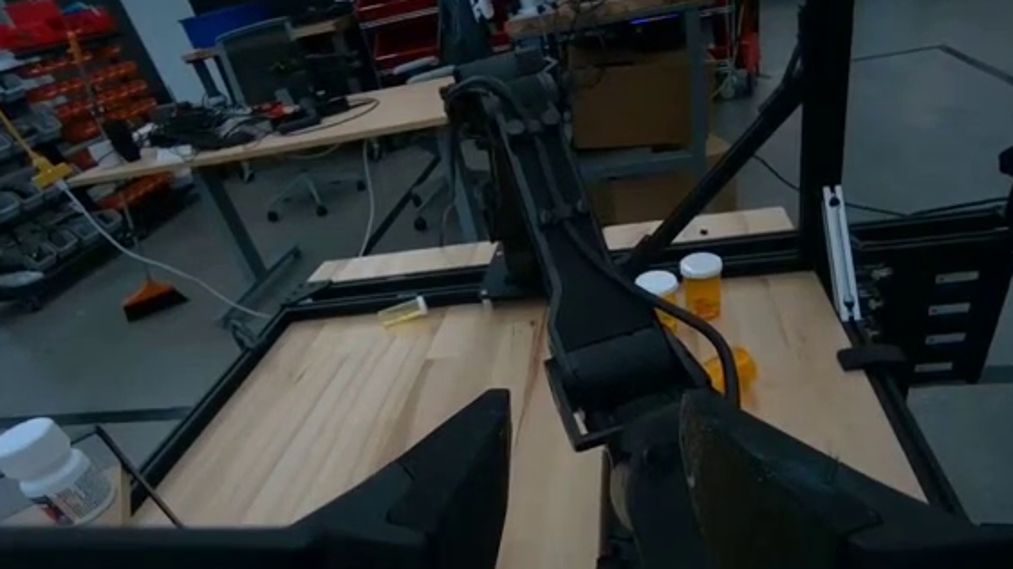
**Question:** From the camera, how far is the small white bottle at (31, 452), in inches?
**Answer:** Around 13.1 in.

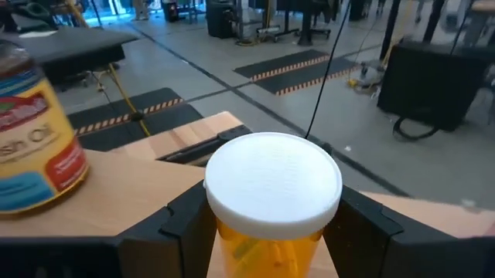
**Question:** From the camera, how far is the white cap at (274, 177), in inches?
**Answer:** Around 3.2 in.

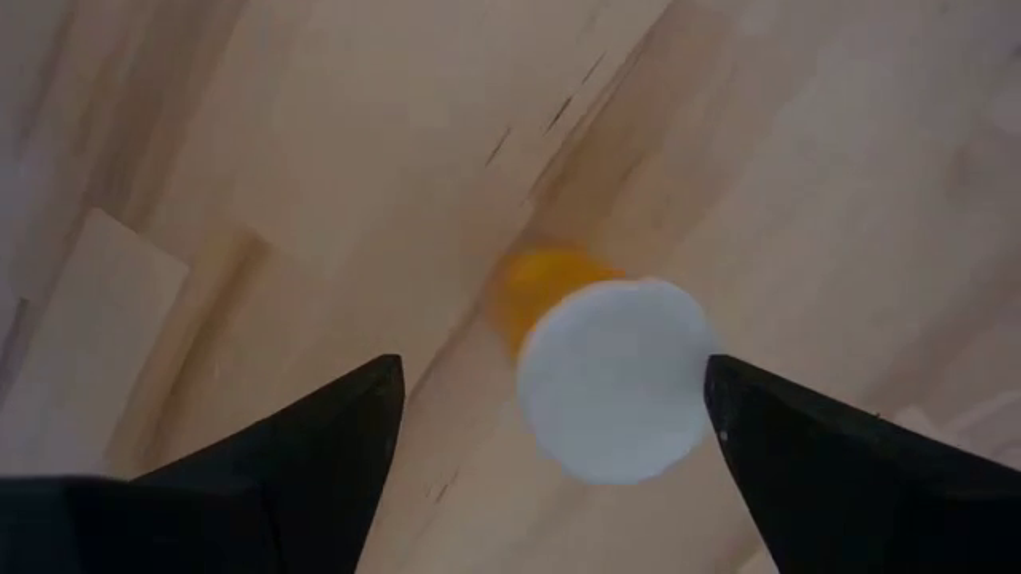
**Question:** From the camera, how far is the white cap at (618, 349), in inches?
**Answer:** Around 4.1 in.

